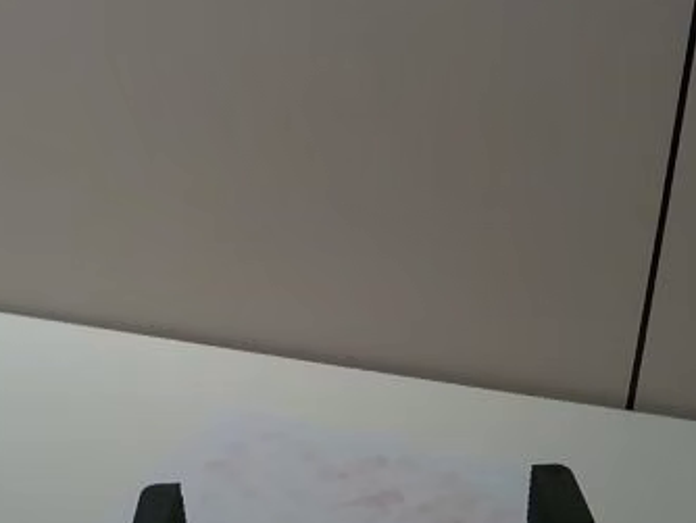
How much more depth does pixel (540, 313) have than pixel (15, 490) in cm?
About 9.2 cm
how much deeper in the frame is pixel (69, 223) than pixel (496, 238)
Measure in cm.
About 8.7 cm
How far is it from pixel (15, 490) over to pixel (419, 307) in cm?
About 27.2 cm
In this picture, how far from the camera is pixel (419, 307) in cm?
About 55.1 cm
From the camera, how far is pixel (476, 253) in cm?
About 52.8 cm
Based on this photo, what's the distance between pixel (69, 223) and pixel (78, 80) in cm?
About 10.8 cm
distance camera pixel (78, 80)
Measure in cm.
About 56.5 cm
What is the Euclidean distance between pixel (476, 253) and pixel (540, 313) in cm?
About 5.7 cm
